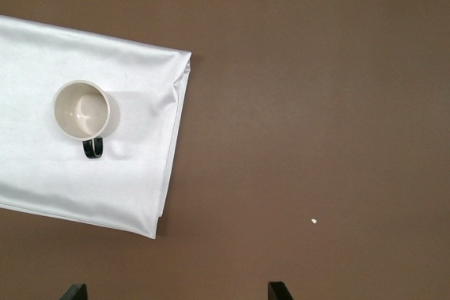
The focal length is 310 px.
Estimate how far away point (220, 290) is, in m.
0.60
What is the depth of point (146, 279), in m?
0.60
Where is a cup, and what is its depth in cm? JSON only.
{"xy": [87, 110], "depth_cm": 56.4}
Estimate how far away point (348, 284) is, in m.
0.60
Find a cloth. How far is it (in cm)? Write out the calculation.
Position in the image: (11, 159)
Edges: (33, 213), (69, 29)
Size in pixels = sqrt((69 - 33)^2 + (213 - 29)^2) = 187 px
Real size: about 34.5 cm
Distance from the camera = focal length * real size / size in pixels = 310 * 34.5 / 187 = 57.2 cm
